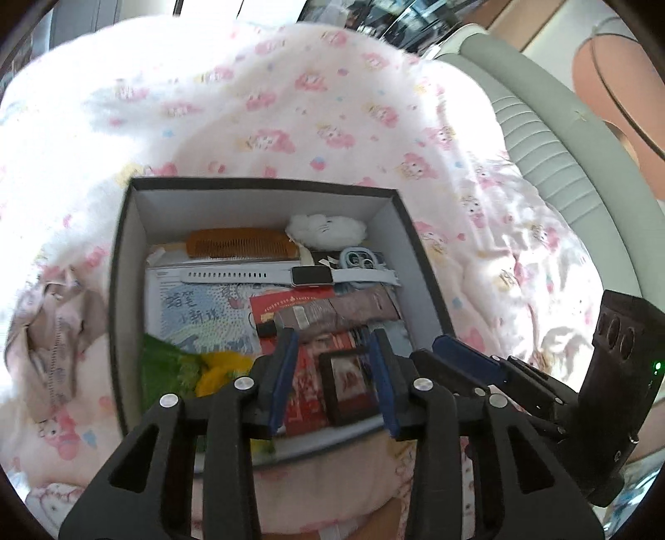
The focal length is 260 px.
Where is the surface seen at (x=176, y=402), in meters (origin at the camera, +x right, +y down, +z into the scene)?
(-0.049, 0.041, 0.062)

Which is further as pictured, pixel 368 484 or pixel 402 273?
pixel 402 273

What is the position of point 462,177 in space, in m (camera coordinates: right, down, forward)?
(0.303, -0.215, 0.507)

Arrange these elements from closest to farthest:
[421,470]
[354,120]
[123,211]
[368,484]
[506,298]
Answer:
1. [421,470]
2. [123,211]
3. [368,484]
4. [506,298]
5. [354,120]

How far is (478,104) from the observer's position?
0.604 m

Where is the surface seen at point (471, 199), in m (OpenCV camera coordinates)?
(0.304, -0.155, 0.478)

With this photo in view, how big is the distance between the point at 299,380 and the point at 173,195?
20.5cm

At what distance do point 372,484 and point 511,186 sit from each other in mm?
696

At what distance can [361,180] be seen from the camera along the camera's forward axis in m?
0.427

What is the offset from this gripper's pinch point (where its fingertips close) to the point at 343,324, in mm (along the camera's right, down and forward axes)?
(12, 14, 101)

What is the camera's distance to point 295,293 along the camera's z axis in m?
0.250

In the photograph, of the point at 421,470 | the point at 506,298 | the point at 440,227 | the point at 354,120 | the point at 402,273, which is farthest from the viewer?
the point at 354,120

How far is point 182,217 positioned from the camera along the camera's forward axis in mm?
223

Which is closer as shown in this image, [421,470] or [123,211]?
[421,470]

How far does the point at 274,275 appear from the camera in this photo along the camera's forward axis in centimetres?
25.0

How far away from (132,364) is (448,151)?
2.297ft

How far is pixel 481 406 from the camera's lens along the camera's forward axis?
68 millimetres

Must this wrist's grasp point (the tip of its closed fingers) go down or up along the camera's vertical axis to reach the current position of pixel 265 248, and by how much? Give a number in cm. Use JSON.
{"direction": "up", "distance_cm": 5.9}

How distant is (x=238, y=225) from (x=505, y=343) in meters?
0.440

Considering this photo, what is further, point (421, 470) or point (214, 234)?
point (214, 234)

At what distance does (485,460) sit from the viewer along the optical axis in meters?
0.049

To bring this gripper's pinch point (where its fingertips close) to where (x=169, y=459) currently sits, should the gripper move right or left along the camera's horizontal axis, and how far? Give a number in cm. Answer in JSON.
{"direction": "left", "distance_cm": 4.1}

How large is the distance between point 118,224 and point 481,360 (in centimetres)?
28.9

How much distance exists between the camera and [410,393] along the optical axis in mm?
72

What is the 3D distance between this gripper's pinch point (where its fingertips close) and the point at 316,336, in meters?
0.096

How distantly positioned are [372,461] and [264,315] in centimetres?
19.9

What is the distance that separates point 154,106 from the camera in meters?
0.315
